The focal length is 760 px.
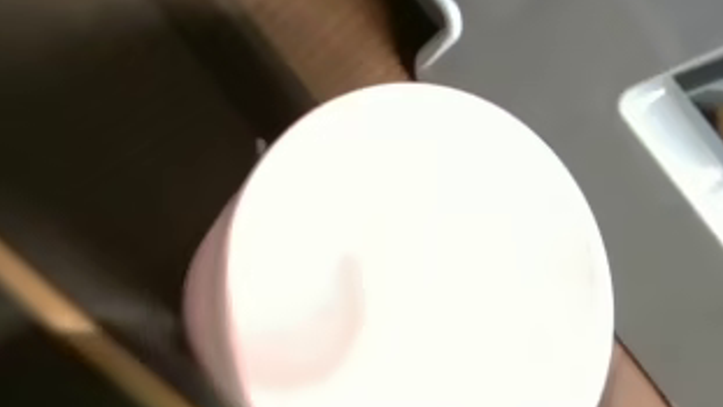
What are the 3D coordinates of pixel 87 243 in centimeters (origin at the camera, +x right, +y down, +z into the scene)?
(-7.3, 1.1, 19.4)

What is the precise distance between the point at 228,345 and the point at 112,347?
0.278ft

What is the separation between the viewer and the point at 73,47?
7.86 inches

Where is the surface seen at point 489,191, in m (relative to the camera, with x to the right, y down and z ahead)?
(0.022, -0.002, 0.142)

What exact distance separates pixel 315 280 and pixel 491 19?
10.9 centimetres

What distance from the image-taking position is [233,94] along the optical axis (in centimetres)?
21.6

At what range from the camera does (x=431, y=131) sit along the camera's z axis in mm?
140

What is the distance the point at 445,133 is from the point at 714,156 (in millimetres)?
92

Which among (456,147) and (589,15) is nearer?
(456,147)

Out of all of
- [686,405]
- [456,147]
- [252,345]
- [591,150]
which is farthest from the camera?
[686,405]

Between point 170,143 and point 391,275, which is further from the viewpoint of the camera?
point 170,143

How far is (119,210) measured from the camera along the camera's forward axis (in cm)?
19.9

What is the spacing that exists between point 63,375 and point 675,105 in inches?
6.53

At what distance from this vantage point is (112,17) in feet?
0.67

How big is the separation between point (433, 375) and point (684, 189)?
0.10 m

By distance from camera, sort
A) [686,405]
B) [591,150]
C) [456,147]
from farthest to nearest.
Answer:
[686,405], [591,150], [456,147]

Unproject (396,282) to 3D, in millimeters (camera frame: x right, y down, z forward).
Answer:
(5, 13, 132)

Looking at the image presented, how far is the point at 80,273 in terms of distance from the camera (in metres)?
0.19

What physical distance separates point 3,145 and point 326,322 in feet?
0.38

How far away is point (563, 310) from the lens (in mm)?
143

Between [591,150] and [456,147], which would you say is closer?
[456,147]

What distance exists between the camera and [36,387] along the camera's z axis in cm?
18.3

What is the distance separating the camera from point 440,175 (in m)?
0.14
